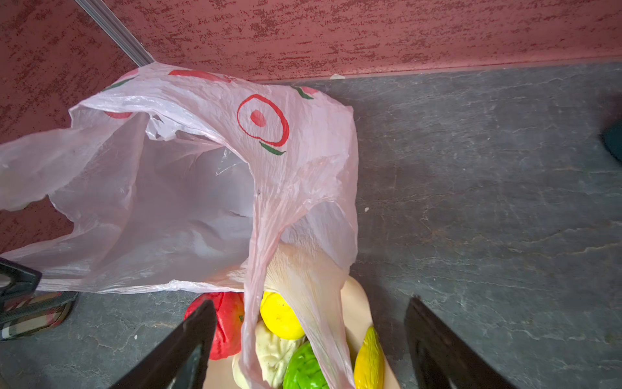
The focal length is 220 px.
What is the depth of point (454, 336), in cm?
7.0
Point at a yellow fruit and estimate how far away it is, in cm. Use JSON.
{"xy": [370, 358], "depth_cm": 20.1}
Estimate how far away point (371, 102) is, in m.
0.43
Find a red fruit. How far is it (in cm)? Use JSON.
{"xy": [227, 300], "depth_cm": 23.9}
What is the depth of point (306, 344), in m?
0.23
